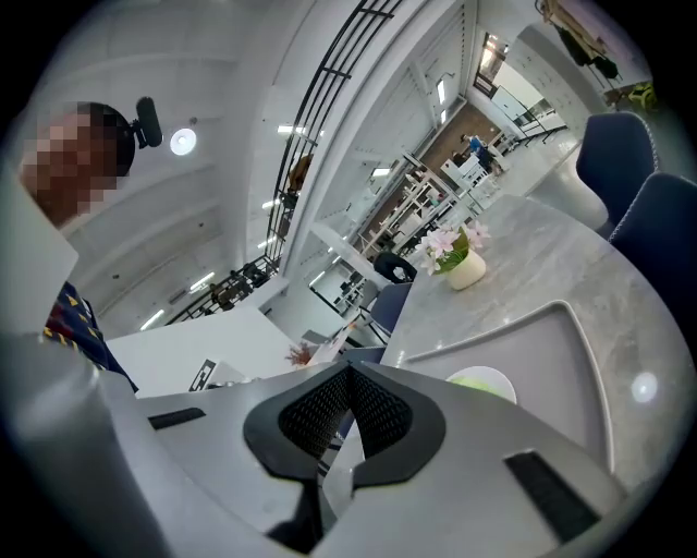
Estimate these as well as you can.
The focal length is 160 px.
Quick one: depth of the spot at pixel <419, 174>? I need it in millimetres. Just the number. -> 2044
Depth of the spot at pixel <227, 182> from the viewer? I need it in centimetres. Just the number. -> 337.4
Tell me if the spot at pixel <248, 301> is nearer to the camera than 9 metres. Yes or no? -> yes
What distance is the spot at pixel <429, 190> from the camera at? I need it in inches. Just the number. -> 90.2
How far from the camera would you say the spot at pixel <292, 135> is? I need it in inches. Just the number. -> 96.9
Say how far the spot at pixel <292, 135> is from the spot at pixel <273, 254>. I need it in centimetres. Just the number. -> 326.9
